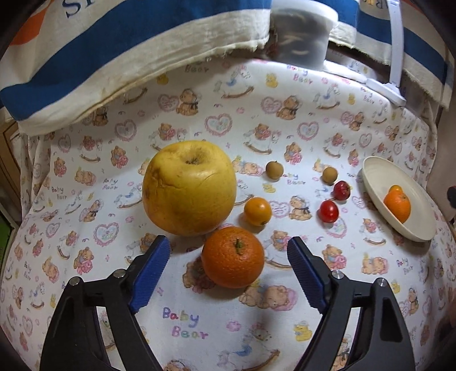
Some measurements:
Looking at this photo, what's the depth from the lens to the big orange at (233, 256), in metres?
0.115
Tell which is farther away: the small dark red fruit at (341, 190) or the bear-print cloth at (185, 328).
small dark red fruit
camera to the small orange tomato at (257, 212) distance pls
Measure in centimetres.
16.5
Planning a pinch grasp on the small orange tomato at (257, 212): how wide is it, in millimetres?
29
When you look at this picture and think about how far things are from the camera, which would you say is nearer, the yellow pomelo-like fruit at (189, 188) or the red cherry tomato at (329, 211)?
yellow pomelo-like fruit
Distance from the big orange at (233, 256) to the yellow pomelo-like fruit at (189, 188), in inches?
2.3
